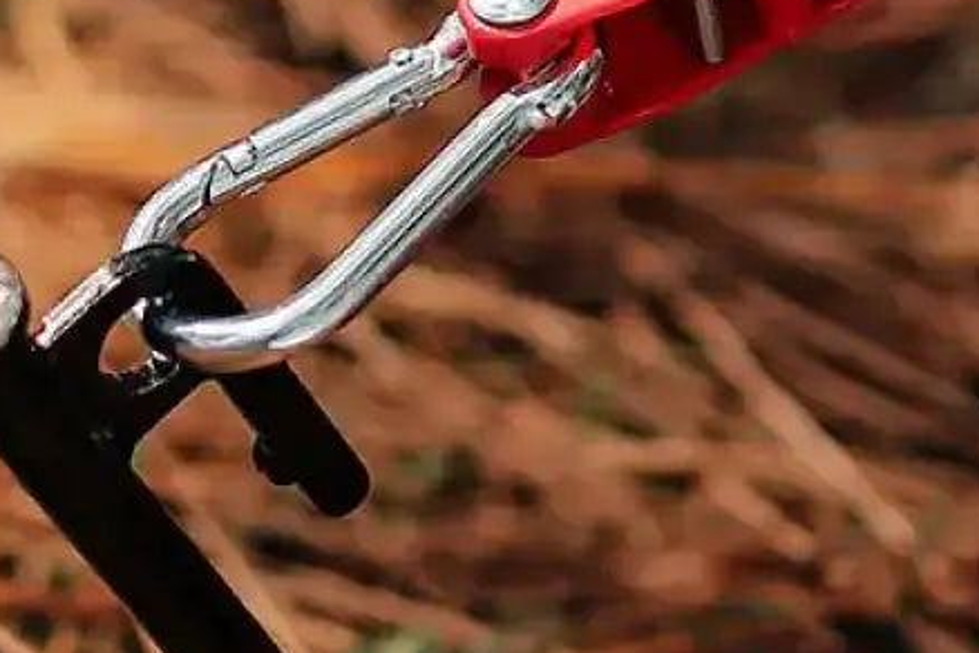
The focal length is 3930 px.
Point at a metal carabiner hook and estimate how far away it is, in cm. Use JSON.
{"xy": [385, 226], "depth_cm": 52.2}
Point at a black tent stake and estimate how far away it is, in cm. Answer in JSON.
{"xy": [191, 595], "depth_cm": 52.4}
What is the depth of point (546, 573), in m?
0.676
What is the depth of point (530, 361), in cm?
70.8
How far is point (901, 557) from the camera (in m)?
0.680
